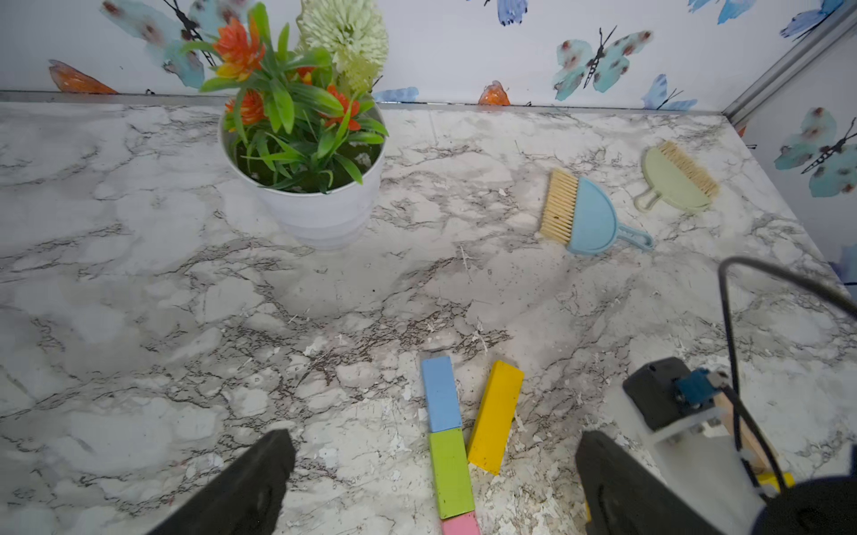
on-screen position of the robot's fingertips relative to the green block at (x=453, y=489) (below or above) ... Above.
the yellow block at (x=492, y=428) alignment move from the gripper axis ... Right 2.2 inches and down 6.1 inches.
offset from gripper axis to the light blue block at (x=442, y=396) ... Right 0.4 inches and down 5.2 inches.
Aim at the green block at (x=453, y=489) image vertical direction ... Down.
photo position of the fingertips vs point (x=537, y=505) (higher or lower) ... Higher.
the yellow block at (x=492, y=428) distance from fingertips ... 8.1 inches.
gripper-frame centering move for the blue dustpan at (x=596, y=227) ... Right 8.7 inches and down 1.7 inches.
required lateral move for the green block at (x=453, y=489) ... Right.
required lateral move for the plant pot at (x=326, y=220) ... Left.
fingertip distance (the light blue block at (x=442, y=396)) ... 7.5 inches.
